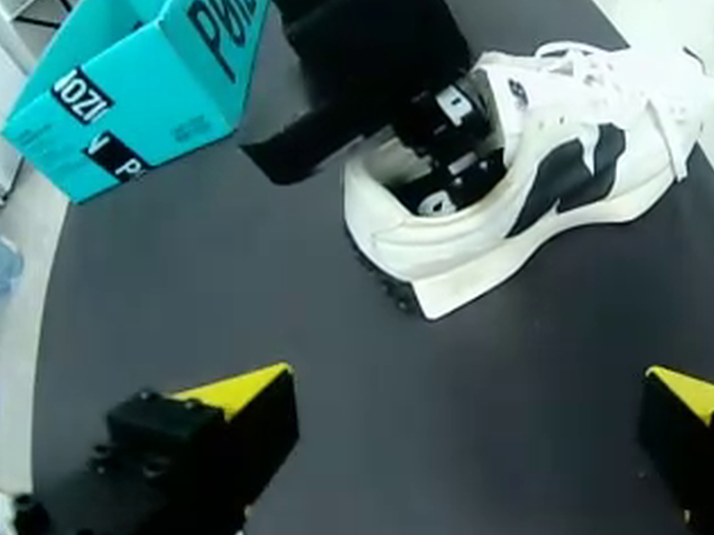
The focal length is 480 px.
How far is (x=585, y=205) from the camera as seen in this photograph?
0.928 ft

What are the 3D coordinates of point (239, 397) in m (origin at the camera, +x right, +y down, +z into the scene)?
(-0.024, 0.026, 0.091)

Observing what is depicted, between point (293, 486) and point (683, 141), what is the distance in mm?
350

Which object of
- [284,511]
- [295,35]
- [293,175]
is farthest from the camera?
[284,511]

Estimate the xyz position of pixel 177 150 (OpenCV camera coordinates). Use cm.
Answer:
(-20.6, -12.3, 50.3)

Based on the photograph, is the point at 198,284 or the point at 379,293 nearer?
the point at 379,293

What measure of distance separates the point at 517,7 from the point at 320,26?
37.0 centimetres

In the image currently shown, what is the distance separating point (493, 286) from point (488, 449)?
0.109m

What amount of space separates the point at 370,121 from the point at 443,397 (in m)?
0.179

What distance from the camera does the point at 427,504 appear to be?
0.268m

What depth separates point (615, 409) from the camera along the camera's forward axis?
24.7 centimetres

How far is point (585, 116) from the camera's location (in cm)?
24.3

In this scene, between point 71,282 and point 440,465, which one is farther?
point 71,282

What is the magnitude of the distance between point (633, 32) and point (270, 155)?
64.51 inches

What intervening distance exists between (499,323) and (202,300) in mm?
250

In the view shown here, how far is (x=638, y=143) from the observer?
0.252 m

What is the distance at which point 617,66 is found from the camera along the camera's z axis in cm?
25.3

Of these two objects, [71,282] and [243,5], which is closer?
[71,282]

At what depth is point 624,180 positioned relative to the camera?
26.6 centimetres

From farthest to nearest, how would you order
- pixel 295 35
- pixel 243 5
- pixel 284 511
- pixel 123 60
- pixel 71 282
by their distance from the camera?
pixel 243 5 > pixel 71 282 > pixel 123 60 > pixel 284 511 > pixel 295 35

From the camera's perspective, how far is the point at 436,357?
0.307m

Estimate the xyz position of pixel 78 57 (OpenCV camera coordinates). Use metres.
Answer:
(-0.444, -0.290, 0.588)

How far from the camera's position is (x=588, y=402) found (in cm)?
25.6
